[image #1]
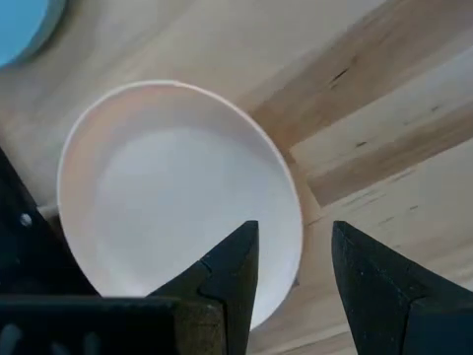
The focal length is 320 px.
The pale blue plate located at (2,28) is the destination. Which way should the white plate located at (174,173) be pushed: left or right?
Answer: left
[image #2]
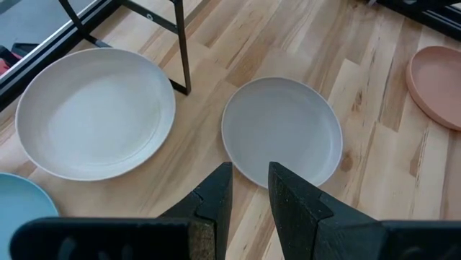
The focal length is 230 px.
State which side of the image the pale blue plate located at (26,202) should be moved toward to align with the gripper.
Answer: right
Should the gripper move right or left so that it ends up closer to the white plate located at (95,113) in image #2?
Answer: left
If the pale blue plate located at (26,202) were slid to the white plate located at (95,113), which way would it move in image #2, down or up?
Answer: up
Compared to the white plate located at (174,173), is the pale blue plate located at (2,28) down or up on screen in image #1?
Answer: up
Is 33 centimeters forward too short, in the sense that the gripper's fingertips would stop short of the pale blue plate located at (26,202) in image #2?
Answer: no
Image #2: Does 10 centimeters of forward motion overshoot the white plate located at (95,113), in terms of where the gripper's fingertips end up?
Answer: no
